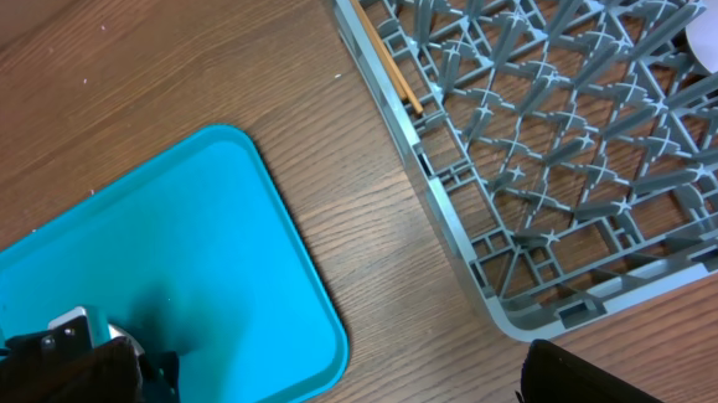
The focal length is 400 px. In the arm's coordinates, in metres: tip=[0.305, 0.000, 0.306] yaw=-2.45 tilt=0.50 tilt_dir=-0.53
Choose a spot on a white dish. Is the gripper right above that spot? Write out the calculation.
White dish: pixel (709, 41)
Where the gripper would land: (389, 260)
Offset right in the image ≈ 0.245 m
Offset up in the image ≈ 0.175 m
Image right, in the arm's axes = (cos(yaw), sin(yaw)) = (cos(-2.45), sin(-2.45)) = (-0.770, -0.638)
Image up, in the arm's axes = (-sin(yaw), cos(yaw)) = (0.638, -0.770)
Move = offset right * image right + offset up * image up = 0.245 * (-0.770, -0.638) + 0.175 * (0.638, -0.770) = (-0.077, -0.291) m
New position = tip + move = (0.305, 0.000) + (-0.077, -0.291) = (0.228, -0.291) m
Length of the move = sqrt((-0.077)^2 + (-0.291)^2) = 0.301 m
Lined up (within 0.02 m)? 0.301 >= 0.02, so no
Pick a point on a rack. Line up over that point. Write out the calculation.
Rack: pixel (531, 153)
Where the gripper would land: (389, 260)
Offset right in the image ≈ 0.130 m
Offset up in the image ≈ 0.102 m
Image right, in the arm's axes = (cos(yaw), sin(yaw)) = (cos(-2.45), sin(-2.45)) = (-0.770, -0.638)
Image up, in the arm's axes = (-sin(yaw), cos(yaw)) = (0.638, -0.770)
Move = offset right * image right + offset up * image up = 0.130 * (-0.770, -0.638) + 0.102 * (0.638, -0.770) = (-0.035, -0.161) m
New position = tip + move = (0.305, 0.000) + (-0.035, -0.161) = (0.270, -0.161) m
Length of the move = sqrt((-0.035)^2 + (-0.161)^2) = 0.165 m
Lined up before the move (within 0.02 m)? 0.165 >= 0.02, so no
